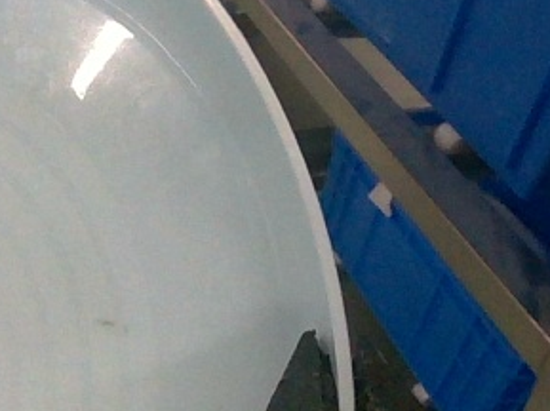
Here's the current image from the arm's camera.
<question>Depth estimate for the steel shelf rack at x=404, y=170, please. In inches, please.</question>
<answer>The steel shelf rack at x=404, y=170 sits about 23.2 in away.</answer>
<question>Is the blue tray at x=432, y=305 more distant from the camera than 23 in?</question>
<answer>yes</answer>
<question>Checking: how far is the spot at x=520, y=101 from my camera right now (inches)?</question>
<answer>Estimated at 21.1 in.</answer>
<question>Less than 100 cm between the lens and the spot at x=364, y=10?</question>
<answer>yes</answer>
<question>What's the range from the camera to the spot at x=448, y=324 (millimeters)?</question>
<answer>I'd say 863 mm.</answer>
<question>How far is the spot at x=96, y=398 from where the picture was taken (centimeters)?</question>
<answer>Depth: 12.0 cm.</answer>
